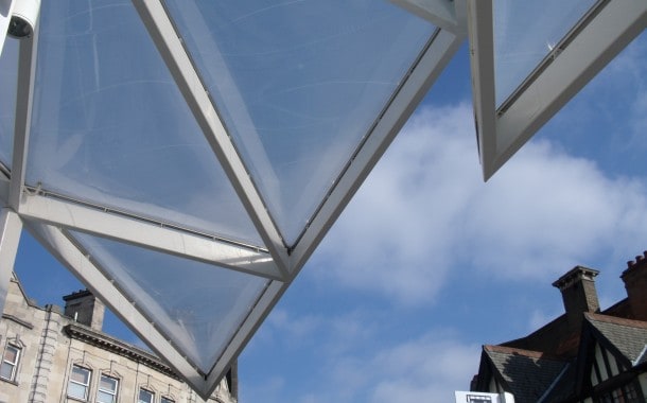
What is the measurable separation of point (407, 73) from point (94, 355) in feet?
92.5

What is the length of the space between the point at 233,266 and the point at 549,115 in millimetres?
6452

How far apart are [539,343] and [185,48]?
111 feet

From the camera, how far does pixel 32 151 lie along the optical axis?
11438 millimetres

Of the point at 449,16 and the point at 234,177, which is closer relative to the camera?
the point at 449,16

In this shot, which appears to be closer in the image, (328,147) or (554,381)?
(328,147)

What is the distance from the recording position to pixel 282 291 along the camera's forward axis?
13.5m

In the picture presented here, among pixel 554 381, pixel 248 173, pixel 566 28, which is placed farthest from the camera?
pixel 554 381

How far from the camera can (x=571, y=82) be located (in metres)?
7.38

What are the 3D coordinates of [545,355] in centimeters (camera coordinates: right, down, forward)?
(935, 649, 3069)

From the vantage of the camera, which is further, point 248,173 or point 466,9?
point 248,173

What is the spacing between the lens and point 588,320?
25641mm

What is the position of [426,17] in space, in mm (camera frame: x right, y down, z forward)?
(1118, -1989, 7887)

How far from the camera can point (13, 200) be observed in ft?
38.2

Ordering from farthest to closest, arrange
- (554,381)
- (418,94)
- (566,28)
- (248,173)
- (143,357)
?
(143,357) → (554,381) → (248,173) → (418,94) → (566,28)

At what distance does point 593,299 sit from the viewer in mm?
34094

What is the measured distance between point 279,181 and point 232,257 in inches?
75.8

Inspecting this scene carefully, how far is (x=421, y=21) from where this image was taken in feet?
28.8

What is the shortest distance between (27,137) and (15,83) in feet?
2.58

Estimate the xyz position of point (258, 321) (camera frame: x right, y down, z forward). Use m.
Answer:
(-1.29, 2.38, 14.41)

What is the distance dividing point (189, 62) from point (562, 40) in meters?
4.49

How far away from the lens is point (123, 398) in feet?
113

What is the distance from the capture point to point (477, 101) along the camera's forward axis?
7.86 m
